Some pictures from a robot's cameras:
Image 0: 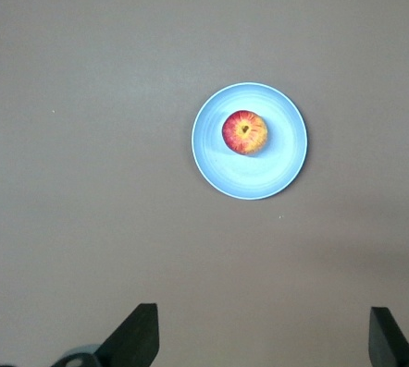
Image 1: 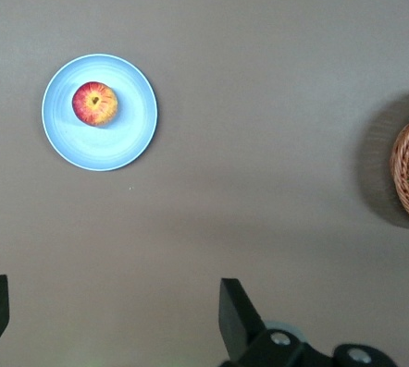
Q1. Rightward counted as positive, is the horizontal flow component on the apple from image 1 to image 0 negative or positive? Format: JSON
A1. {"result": "positive"}

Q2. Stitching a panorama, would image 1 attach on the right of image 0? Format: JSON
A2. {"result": "yes"}

